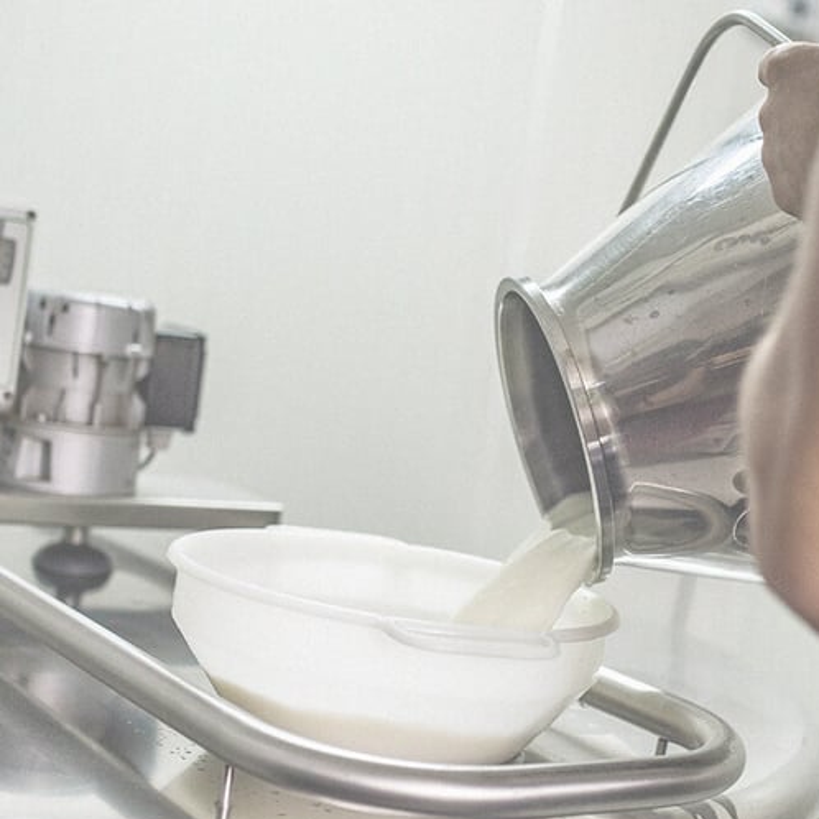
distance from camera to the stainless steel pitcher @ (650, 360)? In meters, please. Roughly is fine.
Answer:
approximately 1.5 metres
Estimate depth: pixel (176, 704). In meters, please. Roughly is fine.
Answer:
approximately 1.4 metres
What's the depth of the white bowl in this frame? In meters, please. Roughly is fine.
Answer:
approximately 1.4 metres
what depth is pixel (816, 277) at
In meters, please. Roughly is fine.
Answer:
approximately 1.0 metres
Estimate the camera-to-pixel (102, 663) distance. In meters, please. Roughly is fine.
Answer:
approximately 1.4 metres
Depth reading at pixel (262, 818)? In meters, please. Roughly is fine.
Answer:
approximately 1.4 metres
